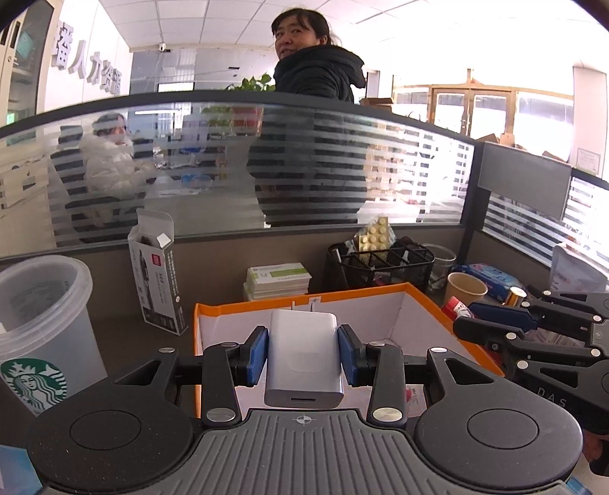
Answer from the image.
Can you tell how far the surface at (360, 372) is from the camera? ~9.7 centimeters
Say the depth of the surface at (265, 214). ~44.8 centimeters
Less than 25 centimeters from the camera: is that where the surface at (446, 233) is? no
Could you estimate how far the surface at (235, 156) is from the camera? ~39.0 centimeters
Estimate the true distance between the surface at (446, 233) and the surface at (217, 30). ~419.8 centimeters
